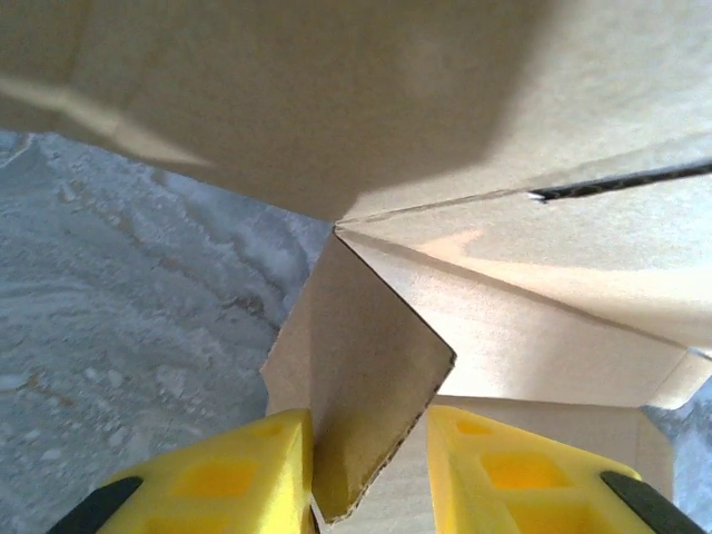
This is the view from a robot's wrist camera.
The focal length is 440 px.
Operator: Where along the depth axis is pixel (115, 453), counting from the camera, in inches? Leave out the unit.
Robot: 5.0
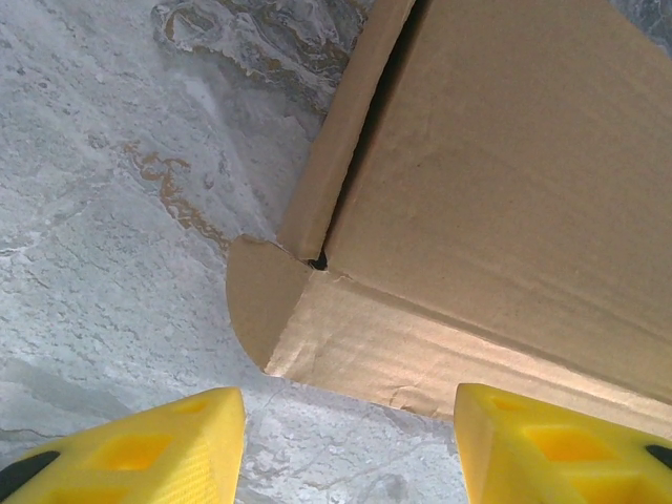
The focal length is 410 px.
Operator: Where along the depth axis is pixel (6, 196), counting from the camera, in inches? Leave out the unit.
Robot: 6.5
